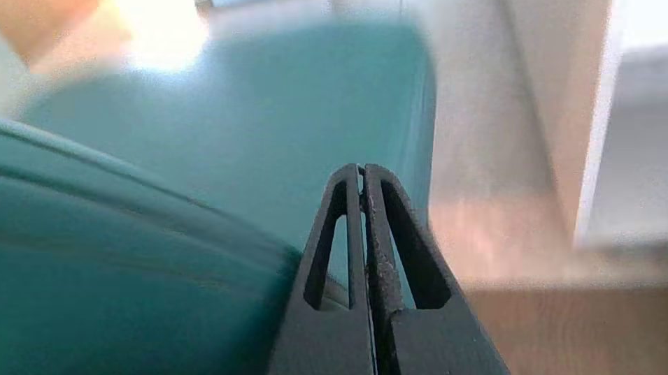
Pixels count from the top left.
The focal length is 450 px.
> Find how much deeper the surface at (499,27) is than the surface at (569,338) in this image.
Roughly 29.8 inches.
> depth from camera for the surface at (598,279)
Roughly 31.4 inches.
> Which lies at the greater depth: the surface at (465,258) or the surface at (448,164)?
The surface at (448,164).
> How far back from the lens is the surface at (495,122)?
Roughly 46.1 inches.
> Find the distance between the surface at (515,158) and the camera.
Roughly 41.8 inches.
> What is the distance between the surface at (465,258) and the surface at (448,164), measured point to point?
Roughly 11.1 inches.
